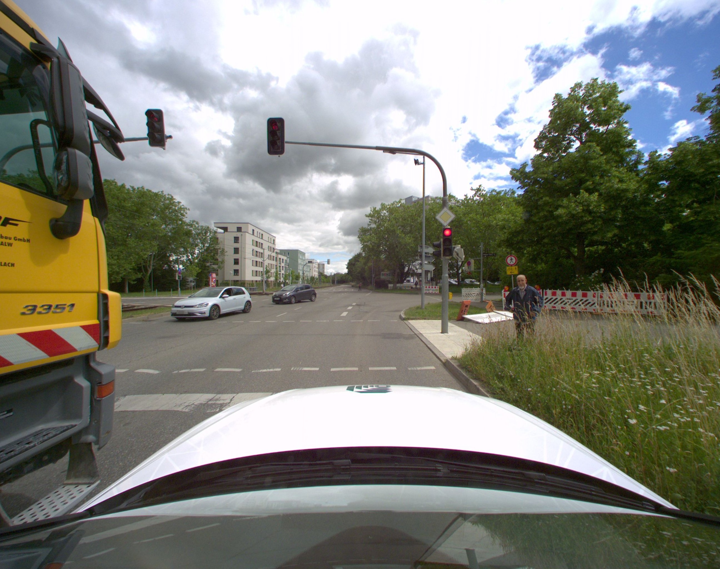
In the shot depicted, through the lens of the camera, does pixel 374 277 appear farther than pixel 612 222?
Yes

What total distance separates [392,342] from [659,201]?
1593 cm

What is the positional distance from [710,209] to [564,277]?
6.74 m

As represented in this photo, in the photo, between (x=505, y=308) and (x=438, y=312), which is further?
(x=438, y=312)

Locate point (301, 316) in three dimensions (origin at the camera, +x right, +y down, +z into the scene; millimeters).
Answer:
(-2931, 1536, 12427)

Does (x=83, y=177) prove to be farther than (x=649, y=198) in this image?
No

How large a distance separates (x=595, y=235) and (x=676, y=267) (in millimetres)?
4427

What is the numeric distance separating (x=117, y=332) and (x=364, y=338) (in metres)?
6.26

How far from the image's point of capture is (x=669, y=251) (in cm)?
1222

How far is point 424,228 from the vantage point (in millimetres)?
14076

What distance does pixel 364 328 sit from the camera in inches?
362

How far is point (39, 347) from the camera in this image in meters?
1.38

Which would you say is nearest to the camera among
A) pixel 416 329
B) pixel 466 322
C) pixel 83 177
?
pixel 83 177

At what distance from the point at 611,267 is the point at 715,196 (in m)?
5.33

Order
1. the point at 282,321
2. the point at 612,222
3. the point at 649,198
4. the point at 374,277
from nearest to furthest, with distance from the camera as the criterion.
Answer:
the point at 282,321 → the point at 612,222 → the point at 649,198 → the point at 374,277

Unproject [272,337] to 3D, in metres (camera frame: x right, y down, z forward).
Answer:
(-2.69, 1.57, 7.81)

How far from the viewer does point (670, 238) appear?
463 inches

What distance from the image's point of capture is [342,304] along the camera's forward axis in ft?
62.5

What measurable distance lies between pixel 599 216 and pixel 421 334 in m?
12.1

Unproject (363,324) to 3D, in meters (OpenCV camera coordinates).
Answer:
(-0.05, 1.52, 9.88)

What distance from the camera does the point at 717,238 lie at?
35.3 feet

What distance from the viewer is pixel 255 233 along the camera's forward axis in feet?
258

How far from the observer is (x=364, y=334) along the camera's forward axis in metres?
8.08
